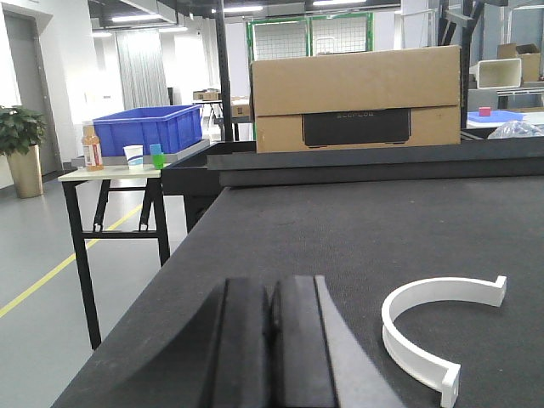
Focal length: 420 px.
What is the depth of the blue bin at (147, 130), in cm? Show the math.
Physical size ≈ 47.0 cm
Edges: (97, 133), (200, 128)
Size in pixels = √((200 - 97)² + (133 - 128)²) = 103 px
Depth = focal length · physical size / size in pixels = 420 · 47.0 / 103 = 191.7 cm
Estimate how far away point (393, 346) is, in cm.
36.0
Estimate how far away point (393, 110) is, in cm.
103.3
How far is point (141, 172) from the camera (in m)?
1.66
